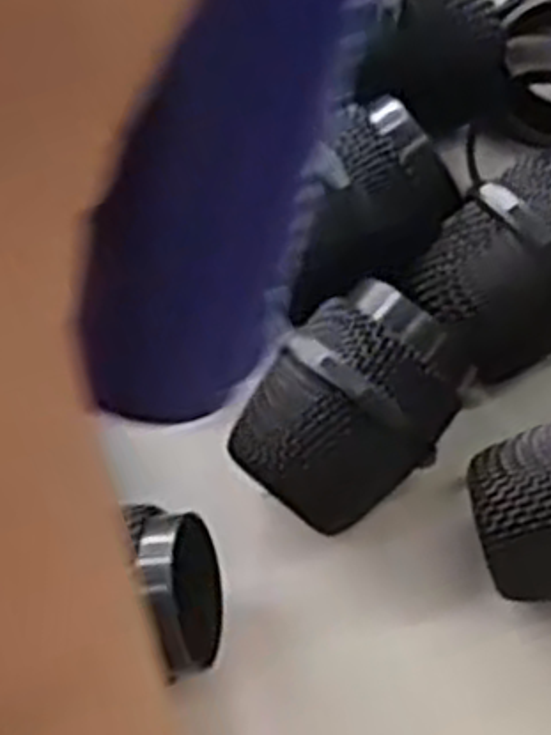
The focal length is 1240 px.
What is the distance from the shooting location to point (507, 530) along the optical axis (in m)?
0.295

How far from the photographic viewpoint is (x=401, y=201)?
325mm

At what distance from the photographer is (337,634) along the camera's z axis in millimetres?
325

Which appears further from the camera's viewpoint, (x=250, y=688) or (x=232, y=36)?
(x=250, y=688)

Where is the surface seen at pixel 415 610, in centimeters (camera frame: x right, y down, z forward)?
(3.7, 6.4, 32.4)

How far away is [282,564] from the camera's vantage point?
13.05 inches

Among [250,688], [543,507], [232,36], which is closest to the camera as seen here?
[232,36]

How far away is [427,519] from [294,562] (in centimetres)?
3.8

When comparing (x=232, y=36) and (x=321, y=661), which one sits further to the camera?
(x=321, y=661)

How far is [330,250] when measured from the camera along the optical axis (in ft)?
1.043

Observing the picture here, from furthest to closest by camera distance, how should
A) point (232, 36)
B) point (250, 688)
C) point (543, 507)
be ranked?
point (250, 688)
point (543, 507)
point (232, 36)

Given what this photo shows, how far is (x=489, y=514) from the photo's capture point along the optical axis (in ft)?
0.976

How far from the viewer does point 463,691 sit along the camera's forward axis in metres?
0.315

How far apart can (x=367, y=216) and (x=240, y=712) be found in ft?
0.436

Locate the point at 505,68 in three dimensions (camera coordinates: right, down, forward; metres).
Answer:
(0.068, -0.088, 0.365)

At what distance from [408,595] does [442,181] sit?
111 mm

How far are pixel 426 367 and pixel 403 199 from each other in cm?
4.9

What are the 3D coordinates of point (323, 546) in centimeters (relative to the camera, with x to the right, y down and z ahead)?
(1.3, 4.8, 33.2)

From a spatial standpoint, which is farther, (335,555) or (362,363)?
(335,555)

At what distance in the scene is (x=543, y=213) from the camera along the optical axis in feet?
1.023

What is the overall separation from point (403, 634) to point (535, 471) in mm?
60

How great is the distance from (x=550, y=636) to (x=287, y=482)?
0.080m

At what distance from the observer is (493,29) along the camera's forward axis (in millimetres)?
362
